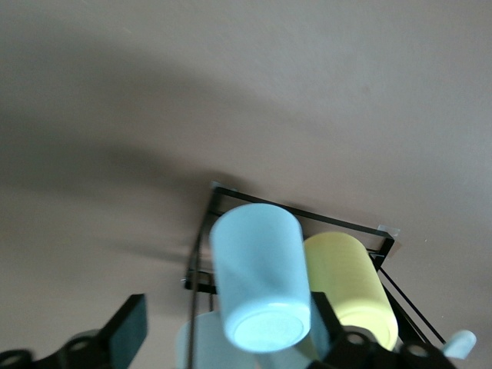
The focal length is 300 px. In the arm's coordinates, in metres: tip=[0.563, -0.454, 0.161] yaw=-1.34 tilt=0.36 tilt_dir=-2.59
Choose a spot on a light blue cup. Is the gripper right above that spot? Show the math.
Light blue cup: at (257, 277)
Going straight down, the gripper lands at: (223, 235)
Error right in the picture ≈ 0.019 m
Error up in the picture ≈ -0.007 m
Picture right, in the arm's axes = (cos(yaw), sin(yaw)) = (cos(-1.34), sin(-1.34)) = (0.229, -0.973)
Picture up, in the arm's axes = (-sin(yaw), cos(yaw)) = (0.973, 0.229)
Move = error right * picture right + error up * picture up = 0.019 * (0.229, -0.973) + (-0.007) * (0.973, 0.229) = (-0.002, -0.020) m
Goal = tip + move = (0.563, -0.454) + (-0.002, -0.020) = (0.561, -0.474) m
Length of the move = sqrt((-0.002)^2 + (-0.020)^2) = 0.02010 m
Lined up (within 0.02 m)? 0.02010 >= 0.02, so no
